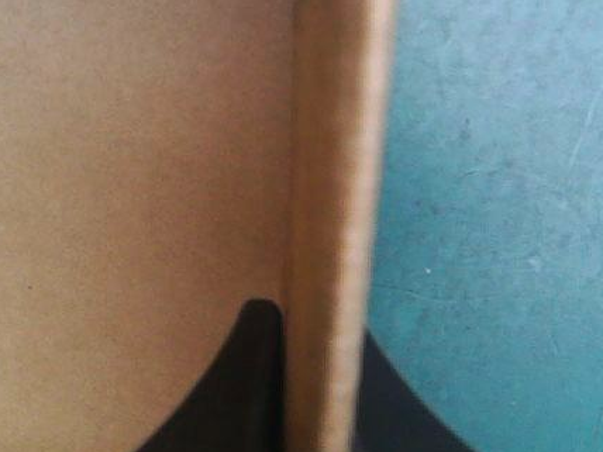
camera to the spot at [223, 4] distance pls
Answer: 158 mm
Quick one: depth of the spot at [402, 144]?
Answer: 176 mm
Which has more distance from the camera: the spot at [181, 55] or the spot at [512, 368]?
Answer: the spot at [512, 368]
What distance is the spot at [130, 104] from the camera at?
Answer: 165 mm
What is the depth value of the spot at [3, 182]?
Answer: 171 mm
